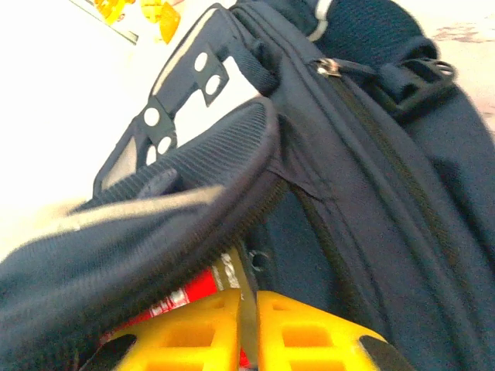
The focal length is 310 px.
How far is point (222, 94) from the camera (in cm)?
19.3
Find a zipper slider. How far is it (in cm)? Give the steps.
Location: (327, 67)
Opposite edges: (316, 67), (339, 67)
Size in the image = 339 - 316 = 23 px
Real size ~ 1.1 cm
Depth = focal length * real size / size in the image = 310 * 1.1 / 23 = 14.8 cm
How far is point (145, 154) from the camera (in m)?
0.249
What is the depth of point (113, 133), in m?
0.574
